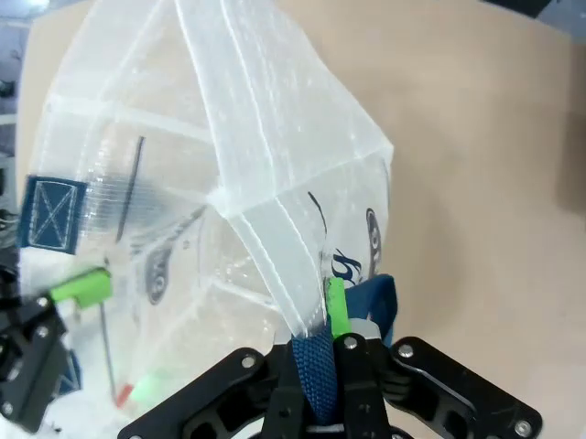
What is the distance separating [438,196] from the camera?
1.102ft

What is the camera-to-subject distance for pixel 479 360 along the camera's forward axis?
347 mm

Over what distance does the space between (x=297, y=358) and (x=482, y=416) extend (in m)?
0.057

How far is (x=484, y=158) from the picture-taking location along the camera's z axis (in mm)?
311

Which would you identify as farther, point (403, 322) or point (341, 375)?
point (403, 322)

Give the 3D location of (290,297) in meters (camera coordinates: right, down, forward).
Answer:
(0.001, 0.022, 0.107)

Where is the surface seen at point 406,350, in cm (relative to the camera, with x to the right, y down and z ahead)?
(3.8, 3.8, 9.6)

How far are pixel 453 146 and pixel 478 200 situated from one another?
0.064m

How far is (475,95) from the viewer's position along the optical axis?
0.302 m

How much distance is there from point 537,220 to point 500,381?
0.212 m

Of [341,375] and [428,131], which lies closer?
[341,375]

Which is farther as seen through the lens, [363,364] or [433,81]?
[433,81]

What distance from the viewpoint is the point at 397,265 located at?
36.3 centimetres

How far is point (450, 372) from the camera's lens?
8.4 centimetres

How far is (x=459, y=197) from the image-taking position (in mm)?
328

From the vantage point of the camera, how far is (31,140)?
1.724ft

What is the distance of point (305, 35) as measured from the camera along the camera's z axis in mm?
350

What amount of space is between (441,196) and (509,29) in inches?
8.61

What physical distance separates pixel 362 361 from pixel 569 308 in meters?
0.389

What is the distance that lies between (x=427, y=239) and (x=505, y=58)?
0.230m

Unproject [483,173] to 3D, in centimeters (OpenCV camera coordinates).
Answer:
(21.1, -6.1, 31.5)
